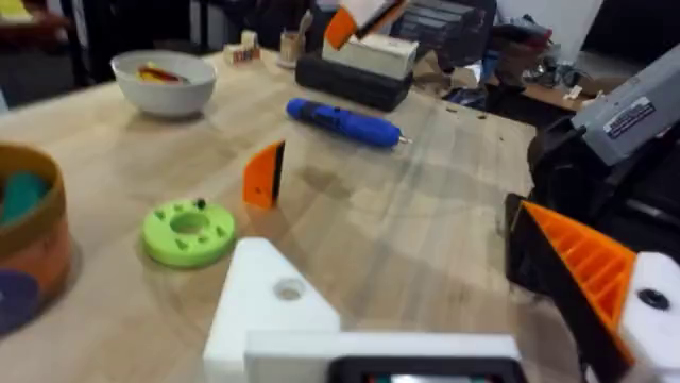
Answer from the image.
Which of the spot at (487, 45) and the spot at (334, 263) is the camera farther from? spot at (487, 45)
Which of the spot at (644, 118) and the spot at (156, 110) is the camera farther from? spot at (156, 110)
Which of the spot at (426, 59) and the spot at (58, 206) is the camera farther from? spot at (426, 59)
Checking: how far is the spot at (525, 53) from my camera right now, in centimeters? 193.2
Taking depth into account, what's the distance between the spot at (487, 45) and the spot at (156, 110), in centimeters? 157.7
